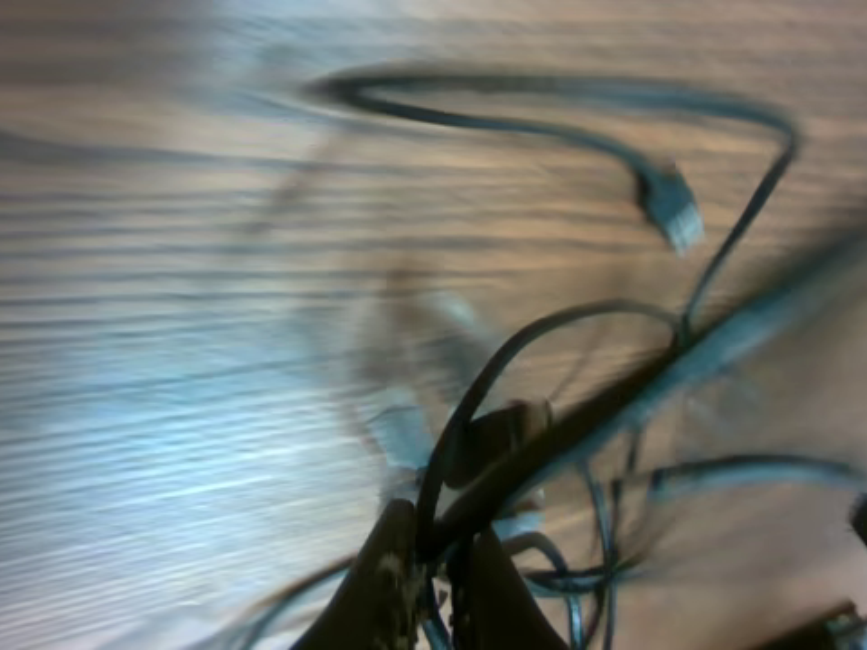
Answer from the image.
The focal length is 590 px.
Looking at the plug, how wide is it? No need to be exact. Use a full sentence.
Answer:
The width of the plug is 19 millimetres.
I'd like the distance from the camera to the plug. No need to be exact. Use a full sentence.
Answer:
The plug appears at a camera distance of 205 millimetres.
